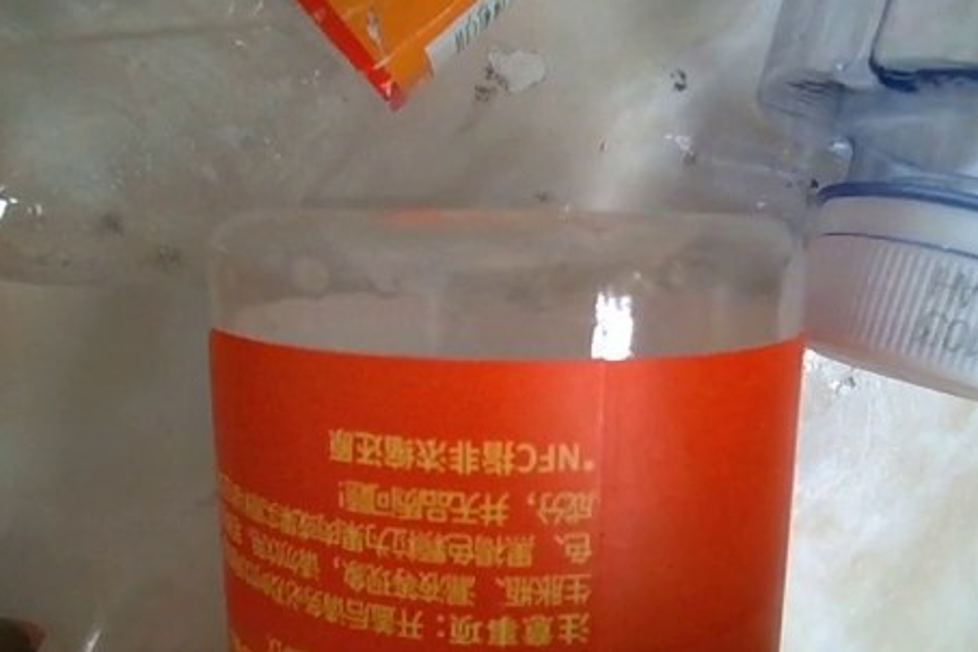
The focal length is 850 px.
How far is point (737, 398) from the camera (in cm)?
6.6
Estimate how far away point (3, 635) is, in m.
0.10
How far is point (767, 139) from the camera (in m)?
0.12
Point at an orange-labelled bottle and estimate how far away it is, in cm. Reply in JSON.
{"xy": [508, 527], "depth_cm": 6.1}
